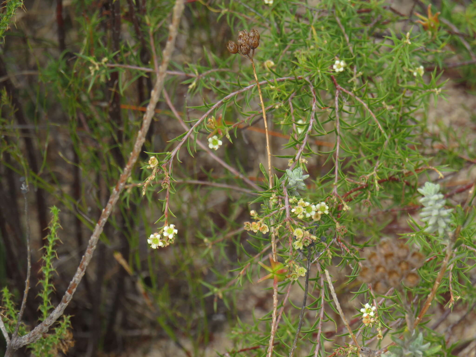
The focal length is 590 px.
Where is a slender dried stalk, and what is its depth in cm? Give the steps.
Pixel: (267, 133)
Endpoints: (251, 58), (275, 259)
Apparent span = √((275 − 251)² + (259 − 58)²) = 202 px
Actual span ≈ 9.6 cm
Depth = focal length × actual span / apparent span = 590 × 9.6 / 202 = 28.0 cm
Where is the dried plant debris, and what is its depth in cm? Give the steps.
Pixel: (391, 265)
Endpoints: (359, 273), (424, 257)
Apparent span = √((424 − 359)² + (273 − 257)²) = 67 px
Actual span ≈ 2.8 cm
Depth = focal length × actual span / apparent span = 590 × 2.8 / 67 = 24.7 cm
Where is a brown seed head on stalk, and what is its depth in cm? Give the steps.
Pixel: (244, 43)
Endpoints: (230, 52), (259, 34)
Apparent span = √((259 − 230)² + (52 − 34)²) = 34 px
Actual span ≈ 1.6 cm
Depth = focal length × actual span / apparent span = 590 × 1.6 / 34 = 27.8 cm
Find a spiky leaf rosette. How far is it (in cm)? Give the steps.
Pixel: (434, 209)
Endpoints: (428, 182), (440, 235)
Apparent span = √((440 − 428)² + (235 − 182)²) = 54 px
Actual span ≈ 2.3 cm
Depth = focal length × actual span / apparent span = 590 × 2.3 / 54 = 25.1 cm
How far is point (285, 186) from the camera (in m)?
0.282
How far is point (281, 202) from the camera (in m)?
0.281
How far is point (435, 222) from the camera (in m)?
0.249
